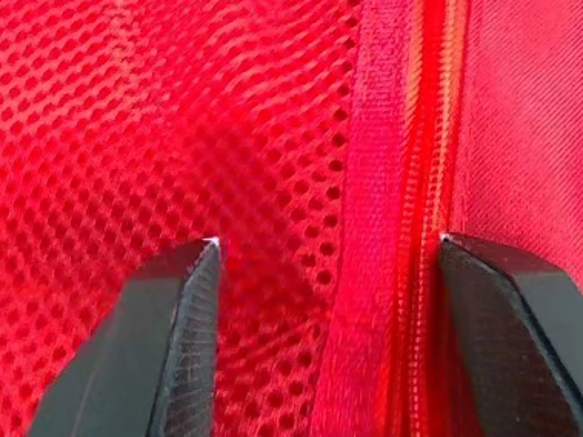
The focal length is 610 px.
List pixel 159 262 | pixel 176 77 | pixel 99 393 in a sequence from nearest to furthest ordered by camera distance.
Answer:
pixel 99 393 < pixel 159 262 < pixel 176 77

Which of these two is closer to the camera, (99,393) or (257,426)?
(99,393)

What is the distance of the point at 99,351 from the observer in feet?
0.222

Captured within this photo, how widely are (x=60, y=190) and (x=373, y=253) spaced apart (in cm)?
5.9

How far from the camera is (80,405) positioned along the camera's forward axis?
0.062 meters

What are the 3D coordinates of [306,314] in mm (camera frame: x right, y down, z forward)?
(2, 15, 96)

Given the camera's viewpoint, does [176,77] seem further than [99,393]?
Yes

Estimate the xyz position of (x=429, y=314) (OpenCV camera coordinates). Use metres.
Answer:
(0.021, 0.015, 0.093)

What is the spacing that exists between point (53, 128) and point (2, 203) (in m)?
0.017

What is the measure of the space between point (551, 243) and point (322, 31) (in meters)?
0.054

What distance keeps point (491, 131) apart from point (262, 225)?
41mm

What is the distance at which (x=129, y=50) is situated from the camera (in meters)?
0.120

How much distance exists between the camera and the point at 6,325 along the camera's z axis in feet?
0.348

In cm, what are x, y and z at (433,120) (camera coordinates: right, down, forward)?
(2.4, -1.6, 10.1)

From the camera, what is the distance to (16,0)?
127 mm

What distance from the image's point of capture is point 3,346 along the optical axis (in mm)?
106

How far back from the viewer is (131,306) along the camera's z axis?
0.239 feet

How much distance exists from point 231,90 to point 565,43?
59 mm

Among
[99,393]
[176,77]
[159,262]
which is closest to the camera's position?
[99,393]

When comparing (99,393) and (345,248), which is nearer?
(99,393)

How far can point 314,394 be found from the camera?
0.092 metres

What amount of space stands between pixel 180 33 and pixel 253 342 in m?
0.062

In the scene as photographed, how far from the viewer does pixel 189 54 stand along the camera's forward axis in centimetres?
11.5
